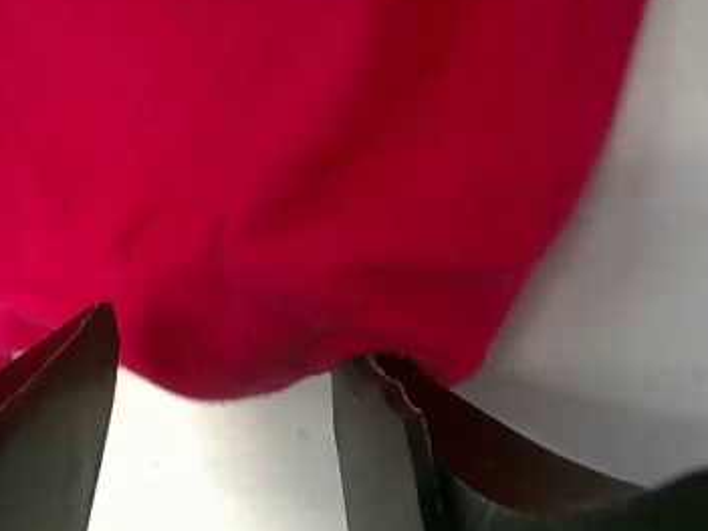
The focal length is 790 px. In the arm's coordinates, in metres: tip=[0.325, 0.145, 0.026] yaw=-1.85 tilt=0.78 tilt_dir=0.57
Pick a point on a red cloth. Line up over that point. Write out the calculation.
Red cloth: pixel (237, 43)
Spot straight below the gripper: (223, 330)
Offset right in the image ~ -0.001 m
Offset up in the image ~ 0.052 m
Image right, in the arm's axes = (cos(yaw), sin(yaw)) = (cos(-1.85), sin(-1.85)) = (-0.276, -0.961)
Image up, in the arm's axes = (-sin(yaw), cos(yaw)) = (0.961, -0.276)
Move = offset right * image right + offset up * image up = -0.001 * (-0.276, -0.961) + 0.052 * (0.961, -0.276) = (0.050, -0.013) m
Goal = tip + move = (0.325, 0.145) + (0.050, -0.013) = (0.375, 0.132) m
Length of the move = sqrt(0.050**2 + (-0.013)**2) = 0.052 m
Lined up to begin with (within 0.02 m)? 0.052 >= 0.02, so no
